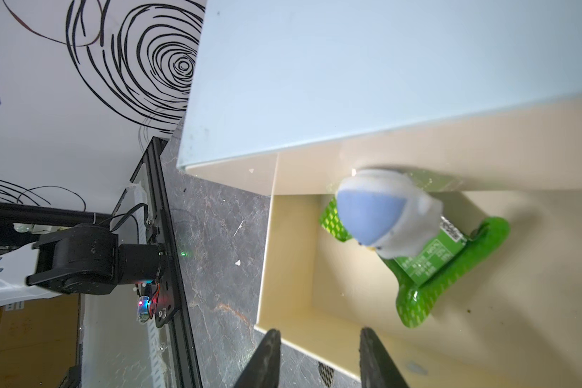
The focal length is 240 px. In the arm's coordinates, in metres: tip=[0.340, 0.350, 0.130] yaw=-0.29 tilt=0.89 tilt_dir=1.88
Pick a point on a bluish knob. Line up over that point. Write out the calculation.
Bluish knob: pixel (382, 213)
Going straight down, the gripper lands at: (378, 311)
Offset right in the picture ≈ 0.038 m
Offset up in the picture ≈ 0.038 m
Picture right, in the arm's axes = (cos(yaw), sin(yaw)) = (cos(-0.29), sin(-0.29)) = (0.958, -0.286)
Picture up, in the arm's axes = (-sin(yaw), cos(yaw)) = (0.286, 0.958)
Move = offset right × picture right + offset up × picture up = 0.038 × (0.958, -0.286) + 0.038 × (0.286, 0.958) = (0.047, 0.026) m
New position = tip + move = (0.340, 0.350) + (0.047, 0.026) = (0.387, 0.376) m
Distance to move = √(0.047² + 0.026²) = 0.054 m
Lined up to begin with (within 0.02 m)? 0.054 ≥ 0.02, so no
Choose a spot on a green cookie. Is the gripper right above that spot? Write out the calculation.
Green cookie: pixel (445, 273)
Going straight down, the gripper lands at: (378, 311)
Offset right in the picture ≈ 0.041 m
Offset up in the picture ≈ 0.021 m
Picture right, in the arm's axes = (cos(yaw), sin(yaw)) = (cos(-0.29), sin(-0.29)) = (0.958, -0.286)
Picture up, in the arm's axes = (-sin(yaw), cos(yaw)) = (0.286, 0.958)
Move = offset right × picture right + offset up × picture up = 0.041 × (0.958, -0.286) + 0.021 × (0.286, 0.958) = (0.045, 0.008) m
New position = tip + move = (0.340, 0.350) + (0.045, 0.008) = (0.385, 0.358) m
Distance to move = √(0.045² + 0.008²) = 0.046 m
Lined up (within 0.02 m)? 0.046 ≥ 0.02, so no
